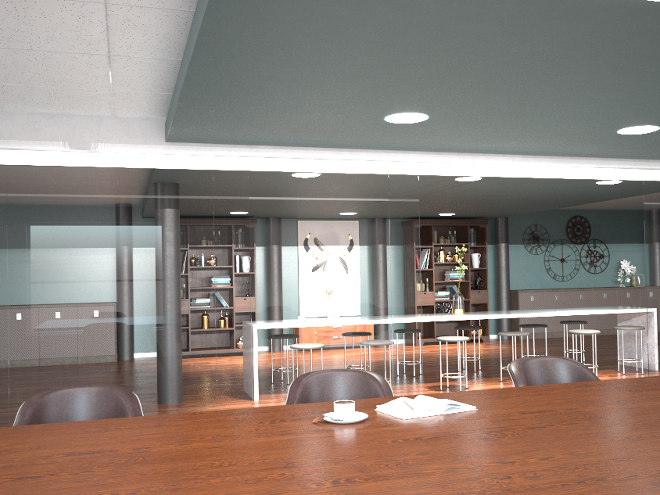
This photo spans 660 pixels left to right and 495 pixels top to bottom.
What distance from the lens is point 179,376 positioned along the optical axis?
4583 mm

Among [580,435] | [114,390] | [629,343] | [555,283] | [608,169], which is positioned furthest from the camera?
[555,283]

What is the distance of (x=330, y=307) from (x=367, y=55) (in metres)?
2.42

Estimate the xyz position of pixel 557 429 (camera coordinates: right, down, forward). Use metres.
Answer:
(0.64, 0.52, 1.94)

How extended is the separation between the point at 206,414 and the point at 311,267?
2633mm

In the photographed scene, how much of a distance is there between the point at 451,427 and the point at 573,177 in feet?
13.1

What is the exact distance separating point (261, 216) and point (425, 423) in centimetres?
292

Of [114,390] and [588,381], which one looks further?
[588,381]

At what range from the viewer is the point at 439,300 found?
10965 mm

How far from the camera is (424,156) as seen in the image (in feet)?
16.6

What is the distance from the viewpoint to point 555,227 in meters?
12.2

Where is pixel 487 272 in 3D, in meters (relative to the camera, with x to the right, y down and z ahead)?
(2.56, 0.41, 11.23)

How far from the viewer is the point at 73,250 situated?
4.43 meters

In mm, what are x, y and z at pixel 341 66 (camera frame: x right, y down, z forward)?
(48, -761, 2938)

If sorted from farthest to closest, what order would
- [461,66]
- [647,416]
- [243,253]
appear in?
[243,253]
[461,66]
[647,416]

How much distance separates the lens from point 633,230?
41.6 feet

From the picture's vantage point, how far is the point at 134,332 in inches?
178

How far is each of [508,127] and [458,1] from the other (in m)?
2.08

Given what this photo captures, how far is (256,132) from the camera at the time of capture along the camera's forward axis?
4255mm

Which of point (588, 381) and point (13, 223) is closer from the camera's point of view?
point (588, 381)

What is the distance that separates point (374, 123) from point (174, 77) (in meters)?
1.16

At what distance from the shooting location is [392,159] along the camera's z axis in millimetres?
4979

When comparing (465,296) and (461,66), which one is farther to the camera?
(465,296)
